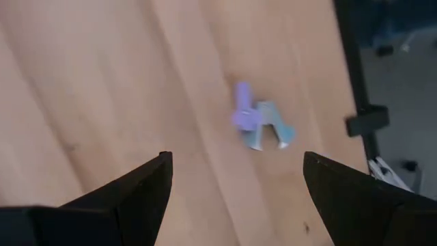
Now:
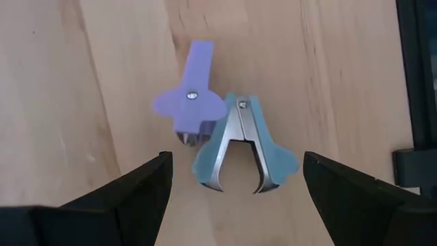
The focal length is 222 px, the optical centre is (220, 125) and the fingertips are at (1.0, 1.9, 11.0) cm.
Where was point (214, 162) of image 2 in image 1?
[256, 137]
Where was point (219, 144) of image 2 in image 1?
[257, 128]
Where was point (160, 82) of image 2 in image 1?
[221, 100]
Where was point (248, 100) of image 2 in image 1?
[267, 104]
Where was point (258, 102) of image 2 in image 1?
[272, 103]
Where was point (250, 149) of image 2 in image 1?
[268, 127]
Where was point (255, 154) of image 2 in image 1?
[273, 129]
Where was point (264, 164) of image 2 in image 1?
[279, 134]
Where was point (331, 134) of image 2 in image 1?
[311, 114]
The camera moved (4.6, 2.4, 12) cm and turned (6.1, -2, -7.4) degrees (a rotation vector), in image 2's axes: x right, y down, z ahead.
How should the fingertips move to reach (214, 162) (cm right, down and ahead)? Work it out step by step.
Same point in image 1: (256, 137)
Lens distortion: small
With the camera's turn undone = (256, 137) rotated by (-6.1, 2, 7.4) degrees = (261, 166)
Parallax in x = 261 − 214 = 47 px
Pixels from centre = 261 − 220 = 41 px
Depth = (focal length × move right − pixels from centre × move ahead) ÷ parallax = (222 × 4.6 − 41 × 12) ÷ 47 = (1021.2 − 492) ÷ 47 = 529.2 ÷ 47 = 11.3 cm
Right of the camera = (x − centre x) × depth ÷ focal length = (214 − 220) × 11.3 ÷ 222 = -0.3 cm
Down from the camera = (y − centre y) × depth ÷ focal length = (162 − 125) × 11.3 ÷ 222 = 1.9 cm
Offset = (right, down, depth) − fingertips = (-0.3, 1.9, 11.3) − (1.0, 1.9, 11.0) = (-1.3, 0.0, 0.3) cm
Between the fingers? yes
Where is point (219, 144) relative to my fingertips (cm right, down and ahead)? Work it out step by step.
Same point in image 1: (257, 128)
Lens distortion: small
With the camera's turn undone = (257, 128) rotated by (-6.1, 2, 7.4) degrees = (263, 157)
Parallax in x = 263 − 219 = 44 px
Pixels from centre = 263 − 220 = 43 px
Depth = (focal length × move right − pixels from centre × move ahead) ÷ parallax = (222 × 4.6 − 43 × 12) ÷ 44 = (1021.2 − 516) ÷ 44 = 505.2 ÷ 44 = 11.5 cm
Right of the camera = (x − centre x) × depth ÷ focal length = (219 − 220) × 11.5 ÷ 222 = -0.1 cm
Down from the camera = (y − centre y) × depth ÷ focal length = (144 − 125) × 11.5 ÷ 222 = 1.0 cm
Offset = (right, down, depth) − fingertips = (-0.1, 1.0, 11.5) − (1.0, 1.9, 11.0) = (-1.1, -0.9, 0.5) cm
Between the fingers? maybe
